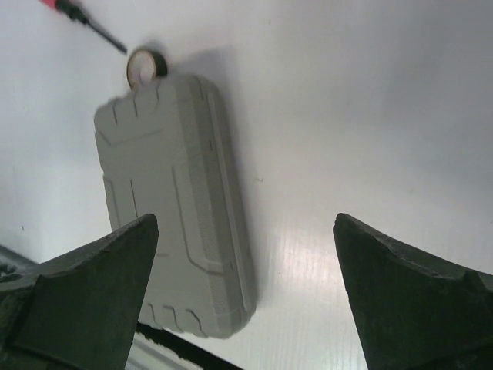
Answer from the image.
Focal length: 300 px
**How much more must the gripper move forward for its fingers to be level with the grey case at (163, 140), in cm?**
8.2

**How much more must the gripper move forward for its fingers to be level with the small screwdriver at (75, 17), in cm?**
25.3

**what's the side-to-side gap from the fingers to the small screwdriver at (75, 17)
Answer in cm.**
left 17.8

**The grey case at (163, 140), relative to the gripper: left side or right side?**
left

